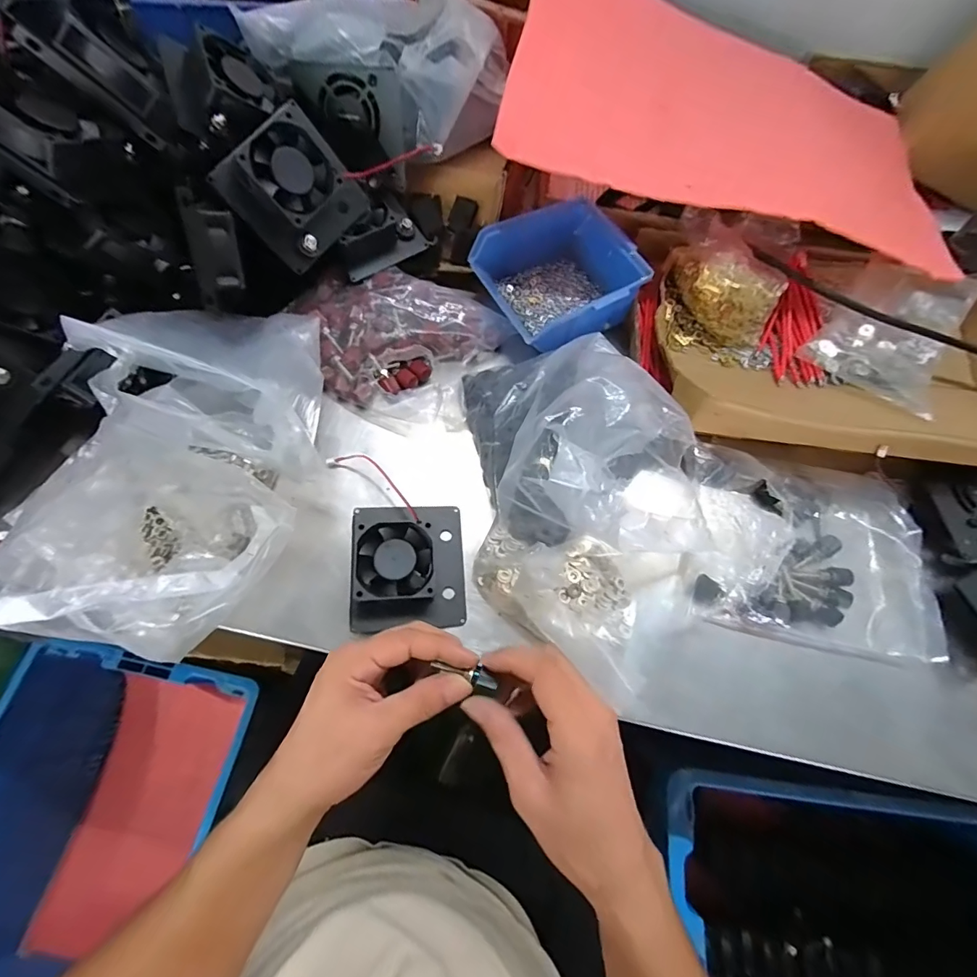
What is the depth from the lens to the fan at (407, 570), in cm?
35.7
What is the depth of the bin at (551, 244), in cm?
45.1
